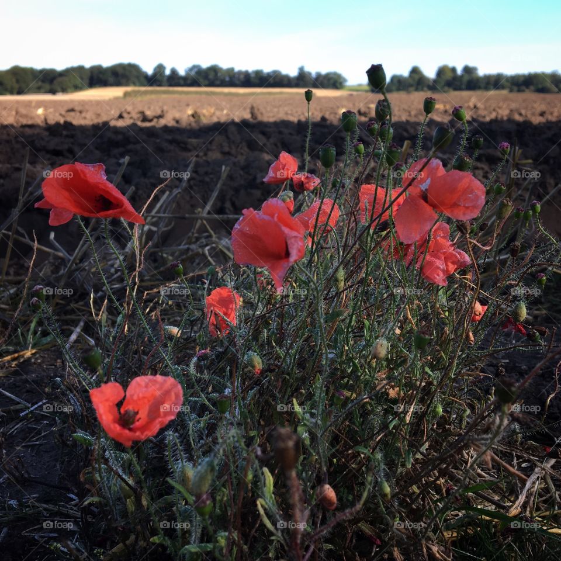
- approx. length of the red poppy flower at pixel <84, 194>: 6.2 cm
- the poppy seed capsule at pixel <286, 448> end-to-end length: 1.8 cm
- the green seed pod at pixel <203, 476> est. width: 0.9 cm
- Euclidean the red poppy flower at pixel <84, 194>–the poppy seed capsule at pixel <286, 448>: 22.6 cm
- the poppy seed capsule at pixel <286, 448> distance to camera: 35.1 cm
